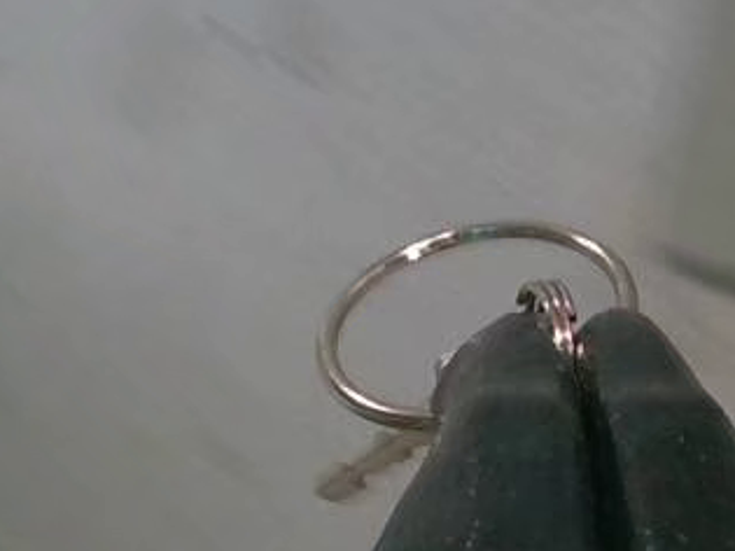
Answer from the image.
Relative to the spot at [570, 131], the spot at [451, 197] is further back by 3.8 centimetres.
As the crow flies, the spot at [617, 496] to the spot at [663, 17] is 17.2 centimetres.
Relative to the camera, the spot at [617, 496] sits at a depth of 6.6 centimetres.
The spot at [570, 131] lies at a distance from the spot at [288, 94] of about 12.0 centimetres.
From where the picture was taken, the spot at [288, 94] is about 32.7 centimetres away.
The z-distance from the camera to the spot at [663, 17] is 21.2 centimetres.
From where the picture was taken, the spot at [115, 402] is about 50.2 centimetres away.
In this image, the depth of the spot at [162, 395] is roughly 46.1 centimetres.
